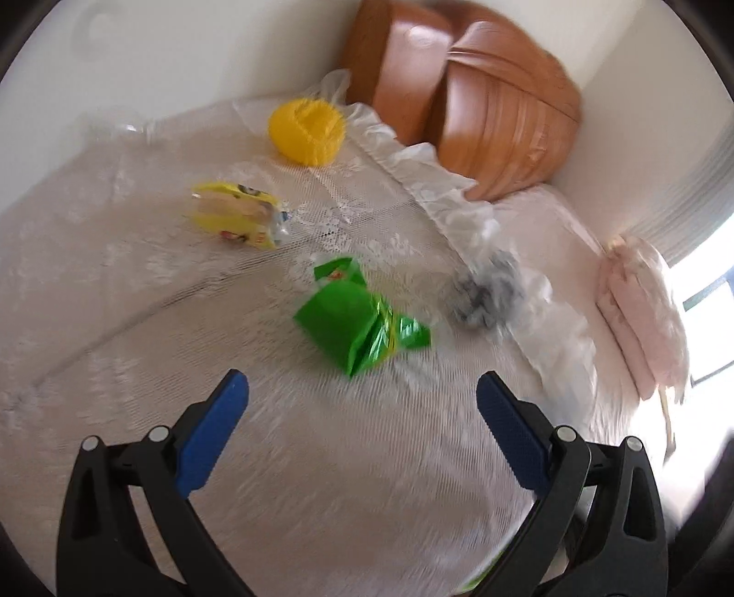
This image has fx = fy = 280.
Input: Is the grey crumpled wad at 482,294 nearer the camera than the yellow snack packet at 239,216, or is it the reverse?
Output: The yellow snack packet
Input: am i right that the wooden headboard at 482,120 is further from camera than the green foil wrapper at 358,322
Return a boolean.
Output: True
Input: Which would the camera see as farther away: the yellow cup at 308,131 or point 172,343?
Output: The yellow cup at 308,131
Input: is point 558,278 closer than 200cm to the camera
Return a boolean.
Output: True
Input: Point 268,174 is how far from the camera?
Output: 23.9cm
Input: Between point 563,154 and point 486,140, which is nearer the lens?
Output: Point 486,140
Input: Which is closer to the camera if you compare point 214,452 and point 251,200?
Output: Point 214,452
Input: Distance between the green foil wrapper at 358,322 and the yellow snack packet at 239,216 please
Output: 11.0cm
